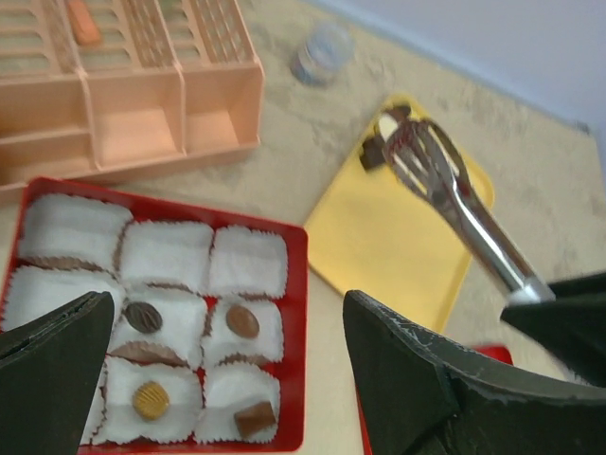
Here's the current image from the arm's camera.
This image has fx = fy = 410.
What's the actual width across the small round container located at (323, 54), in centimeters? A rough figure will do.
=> about 5 centimeters
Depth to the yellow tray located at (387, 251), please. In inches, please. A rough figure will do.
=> about 20 inches
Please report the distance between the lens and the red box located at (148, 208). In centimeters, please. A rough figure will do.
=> about 36 centimeters
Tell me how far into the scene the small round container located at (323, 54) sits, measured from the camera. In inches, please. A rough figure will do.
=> about 19 inches
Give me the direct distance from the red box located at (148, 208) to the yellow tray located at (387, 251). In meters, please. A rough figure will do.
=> about 0.30 meters
